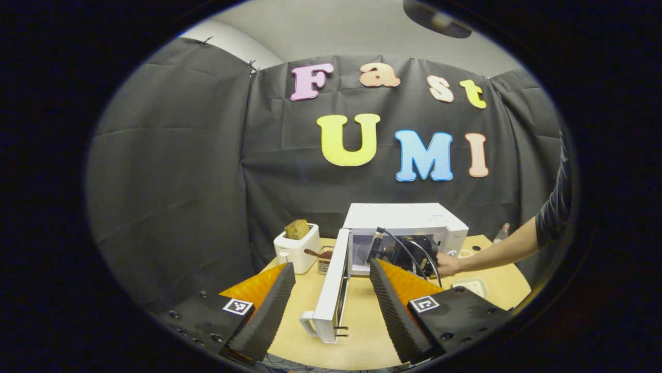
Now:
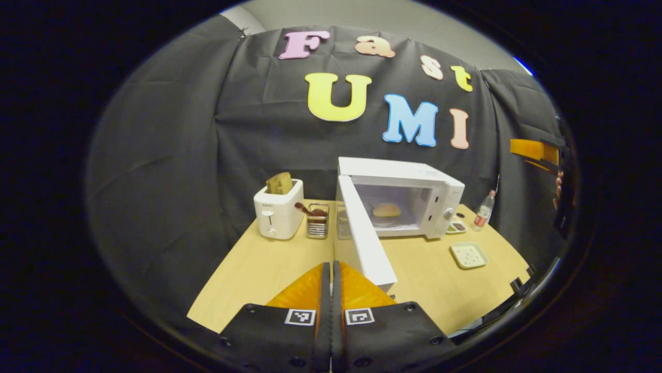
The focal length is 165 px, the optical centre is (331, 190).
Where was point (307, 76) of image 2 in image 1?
[318, 120]
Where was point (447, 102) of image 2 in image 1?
[460, 127]
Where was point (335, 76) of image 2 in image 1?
[344, 118]
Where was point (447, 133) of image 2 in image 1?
[464, 163]
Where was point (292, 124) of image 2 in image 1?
[309, 170]
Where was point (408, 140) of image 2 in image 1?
[423, 177]
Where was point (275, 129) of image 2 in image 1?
[295, 175]
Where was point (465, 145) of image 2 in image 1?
[485, 172]
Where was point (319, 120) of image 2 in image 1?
[334, 166]
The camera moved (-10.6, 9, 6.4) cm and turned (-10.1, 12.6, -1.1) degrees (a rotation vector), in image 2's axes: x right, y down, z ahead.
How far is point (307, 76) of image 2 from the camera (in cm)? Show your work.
Same point in image 1: (318, 120)
Lens distortion: too large to triangulate
Estimated depth: about 65.2 cm
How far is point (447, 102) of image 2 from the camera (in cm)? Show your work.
Same point in image 1: (460, 127)
Lens distortion: too large to triangulate
Estimated depth: about 70.8 cm
